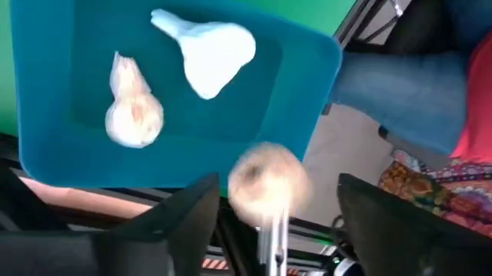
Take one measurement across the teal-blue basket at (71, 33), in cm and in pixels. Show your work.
Actual span ≈ 20.0 cm
Edges: (17, 93), (328, 93)
Span in pixels = 328 - 17 = 311 px
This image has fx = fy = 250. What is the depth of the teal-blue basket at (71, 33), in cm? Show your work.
Distance from the camera = focal length × actual span / span in pixels = 250 × 20.0 / 311 = 16.1 cm
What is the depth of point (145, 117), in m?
0.187
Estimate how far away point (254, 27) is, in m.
0.218
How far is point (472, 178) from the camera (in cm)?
118.0
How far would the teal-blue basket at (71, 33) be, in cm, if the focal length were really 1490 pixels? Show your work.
Distance from the camera = focal length × actual span / span in pixels = 1490 × 20.0 / 311 = 95.8 cm
